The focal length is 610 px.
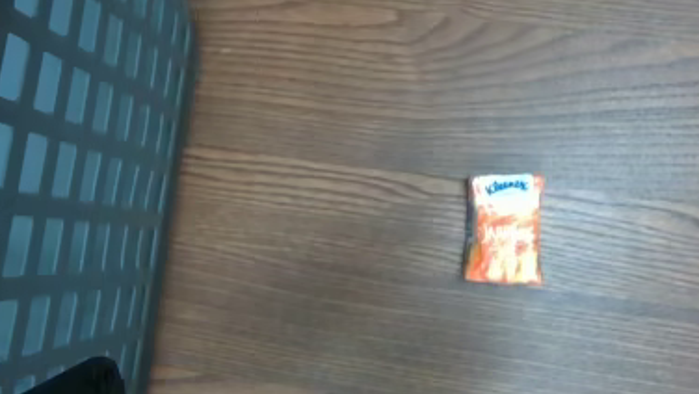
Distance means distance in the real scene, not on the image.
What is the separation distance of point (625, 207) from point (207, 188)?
0.307 meters

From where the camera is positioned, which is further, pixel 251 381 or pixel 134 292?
pixel 251 381

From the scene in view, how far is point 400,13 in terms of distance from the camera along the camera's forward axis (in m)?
0.454

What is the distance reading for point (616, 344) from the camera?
401 millimetres

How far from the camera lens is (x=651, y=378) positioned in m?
0.394

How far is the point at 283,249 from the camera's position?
0.453 m

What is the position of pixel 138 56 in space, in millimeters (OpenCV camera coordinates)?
(-123, -83, 375)

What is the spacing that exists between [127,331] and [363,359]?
156 mm

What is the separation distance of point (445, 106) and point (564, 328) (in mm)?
180

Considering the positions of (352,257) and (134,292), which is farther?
(352,257)

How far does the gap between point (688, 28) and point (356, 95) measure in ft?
0.828

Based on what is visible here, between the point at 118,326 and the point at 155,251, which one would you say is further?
the point at 155,251

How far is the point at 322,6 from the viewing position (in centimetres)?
46.6

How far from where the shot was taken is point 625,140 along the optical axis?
41.2cm

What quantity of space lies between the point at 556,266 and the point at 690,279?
0.308ft

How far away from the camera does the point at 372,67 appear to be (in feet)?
1.490

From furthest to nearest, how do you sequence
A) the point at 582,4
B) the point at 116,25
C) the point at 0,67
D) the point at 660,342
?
the point at 582,4 → the point at 660,342 → the point at 116,25 → the point at 0,67

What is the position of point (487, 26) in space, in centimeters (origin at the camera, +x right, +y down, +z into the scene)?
(10.4, -12.8, 44.1)

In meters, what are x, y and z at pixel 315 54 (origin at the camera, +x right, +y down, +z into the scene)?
(-0.025, -0.108, 0.464)

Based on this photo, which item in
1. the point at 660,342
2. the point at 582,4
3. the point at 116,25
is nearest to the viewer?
the point at 116,25

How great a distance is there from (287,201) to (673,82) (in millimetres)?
297

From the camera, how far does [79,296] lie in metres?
0.347

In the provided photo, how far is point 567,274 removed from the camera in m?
0.412
